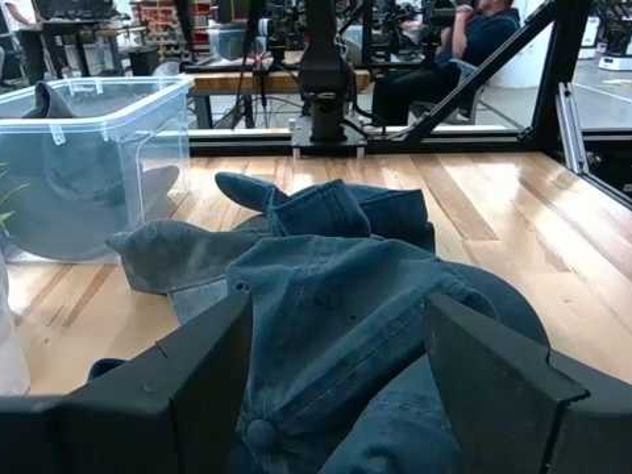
Is the point at x=498, y=429 in front of the point at x=589, y=278, as seen from the camera? Yes or no? Answer: Yes
What distance is there between the point at x=589, y=278 and the point at x=556, y=142? Measure in inches. Answer: 16.1 inches
Between the point at x=74, y=140 and the point at x=498, y=429, what's the distance? Measure in inches. Answer: 15.1 inches
Given the point at x=556, y=142 and the point at x=329, y=416, return the one closer to the camera. Answer: The point at x=329, y=416
Report the depth value at the point at x=74, y=140. Measure in inches. Answer: 13.9 inches
Tell me the distance between the camera and the point at x=421, y=165. Measure in inches. Answer: 27.1 inches
